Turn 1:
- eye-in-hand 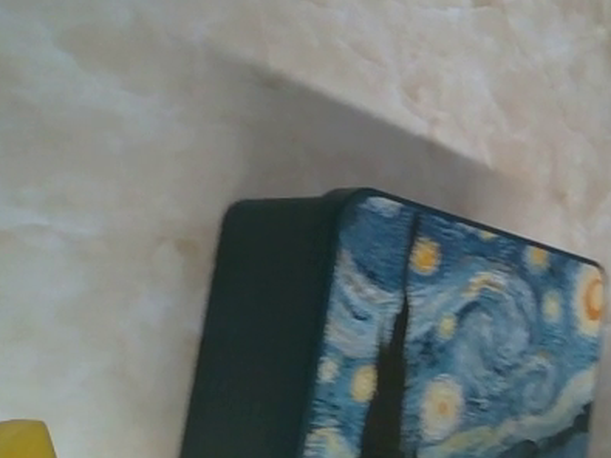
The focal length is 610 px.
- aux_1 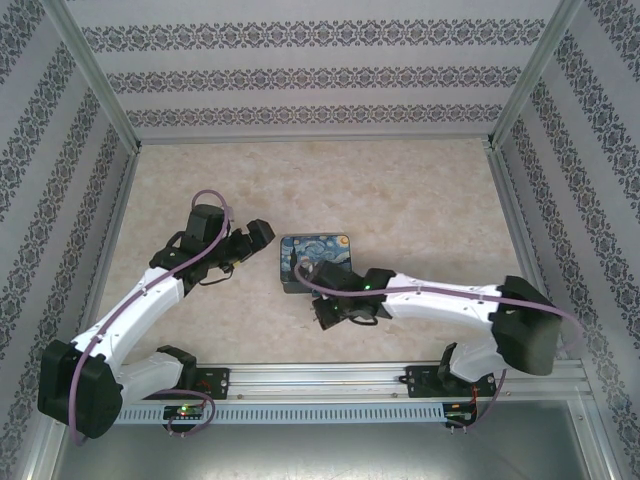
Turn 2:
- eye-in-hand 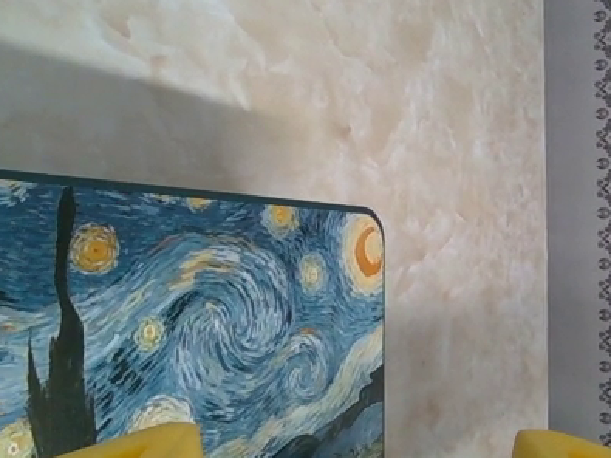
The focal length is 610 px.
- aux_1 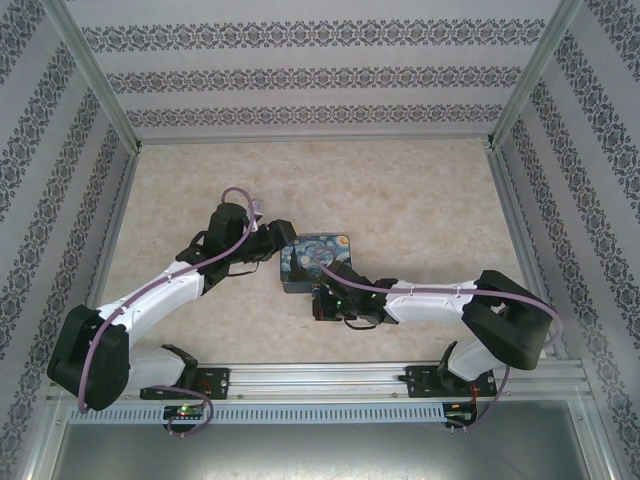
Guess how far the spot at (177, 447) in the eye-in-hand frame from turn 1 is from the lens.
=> 23.4 cm.
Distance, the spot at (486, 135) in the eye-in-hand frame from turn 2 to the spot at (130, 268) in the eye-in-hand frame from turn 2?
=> 43.6 cm.
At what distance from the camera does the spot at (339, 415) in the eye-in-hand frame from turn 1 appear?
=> 18.4 cm.
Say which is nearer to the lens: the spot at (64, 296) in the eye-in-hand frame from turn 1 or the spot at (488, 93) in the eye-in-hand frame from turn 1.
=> The spot at (64, 296) in the eye-in-hand frame from turn 1.
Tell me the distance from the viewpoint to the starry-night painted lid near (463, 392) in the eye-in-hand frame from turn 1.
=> 21.9 cm.
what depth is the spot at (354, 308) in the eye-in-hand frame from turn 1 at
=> 18.7 cm.
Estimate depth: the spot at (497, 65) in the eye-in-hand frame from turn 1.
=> 35.1 cm.
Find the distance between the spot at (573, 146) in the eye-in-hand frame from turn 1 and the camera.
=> 40.3 cm.
